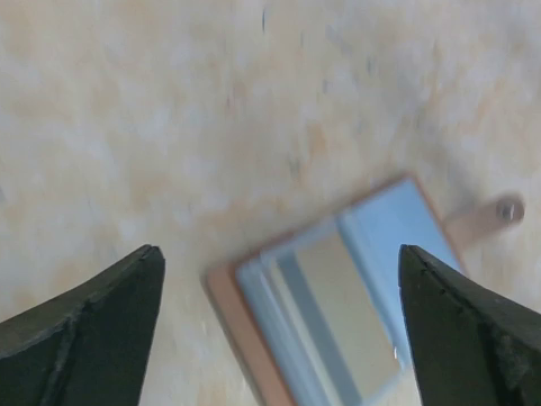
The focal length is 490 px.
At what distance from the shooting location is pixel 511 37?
0.413m

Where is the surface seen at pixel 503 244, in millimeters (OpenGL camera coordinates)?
(167, -30, -344)

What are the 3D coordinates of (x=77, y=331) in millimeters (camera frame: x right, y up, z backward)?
(-35, -23, -88)

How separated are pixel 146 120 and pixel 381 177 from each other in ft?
0.494

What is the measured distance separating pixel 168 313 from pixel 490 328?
0.178 m

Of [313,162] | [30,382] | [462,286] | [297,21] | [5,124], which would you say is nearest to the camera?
[30,382]

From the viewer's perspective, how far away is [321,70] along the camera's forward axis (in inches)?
12.39

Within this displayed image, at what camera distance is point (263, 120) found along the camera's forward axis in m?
0.286

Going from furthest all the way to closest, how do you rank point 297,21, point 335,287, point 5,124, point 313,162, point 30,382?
point 297,21 > point 313,162 > point 335,287 > point 5,124 > point 30,382

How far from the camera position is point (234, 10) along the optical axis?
298 millimetres

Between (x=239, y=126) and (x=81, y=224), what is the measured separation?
0.333ft

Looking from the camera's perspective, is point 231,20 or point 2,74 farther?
point 231,20

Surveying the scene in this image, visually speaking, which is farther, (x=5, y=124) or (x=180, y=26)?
(x=180, y=26)

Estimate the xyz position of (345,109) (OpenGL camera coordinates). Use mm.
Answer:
(49, 61, -315)

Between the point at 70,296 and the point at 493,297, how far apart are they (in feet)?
0.295

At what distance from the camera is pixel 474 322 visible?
91 millimetres

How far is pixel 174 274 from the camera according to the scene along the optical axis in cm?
24.2

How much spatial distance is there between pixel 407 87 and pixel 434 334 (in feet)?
0.864

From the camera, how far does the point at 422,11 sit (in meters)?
0.372

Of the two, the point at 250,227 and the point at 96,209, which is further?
the point at 250,227

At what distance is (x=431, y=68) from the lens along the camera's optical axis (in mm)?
360

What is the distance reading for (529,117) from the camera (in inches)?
15.53

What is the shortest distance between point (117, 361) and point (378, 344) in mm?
185
